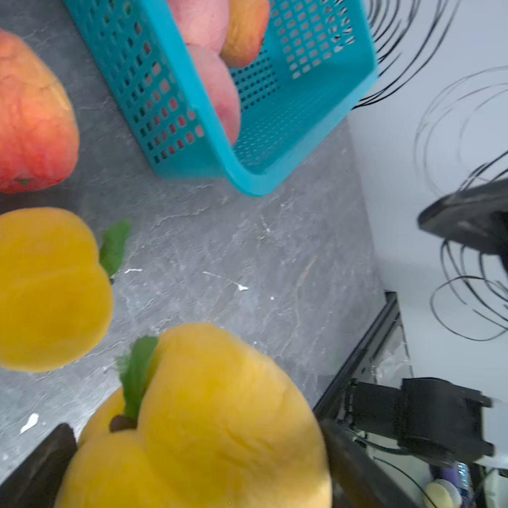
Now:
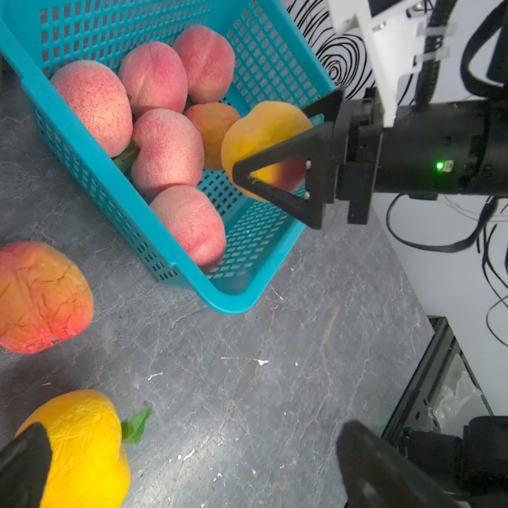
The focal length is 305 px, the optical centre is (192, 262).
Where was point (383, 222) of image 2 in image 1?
[364, 191]
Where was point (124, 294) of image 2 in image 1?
[110, 169]
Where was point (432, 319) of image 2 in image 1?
[386, 291]
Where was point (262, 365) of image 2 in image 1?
[241, 290]
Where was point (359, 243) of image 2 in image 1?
[342, 202]
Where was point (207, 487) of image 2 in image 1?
hidden
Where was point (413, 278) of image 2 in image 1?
[379, 249]
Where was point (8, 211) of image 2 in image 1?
out of view
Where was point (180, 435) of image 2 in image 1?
hidden
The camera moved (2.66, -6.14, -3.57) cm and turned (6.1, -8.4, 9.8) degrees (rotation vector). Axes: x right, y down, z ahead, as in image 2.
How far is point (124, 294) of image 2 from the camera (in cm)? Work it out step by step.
Same point in image 1: (110, 169)
Lens distortion: small, but non-square pixels can throw off triangulation
Estimated depth ≈ 28.9 cm
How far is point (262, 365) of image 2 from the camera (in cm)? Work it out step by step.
Same point in image 1: (241, 290)
Lens distortion: small, but non-square pixels can throw off triangulation
Estimated depth ≈ 35.0 cm
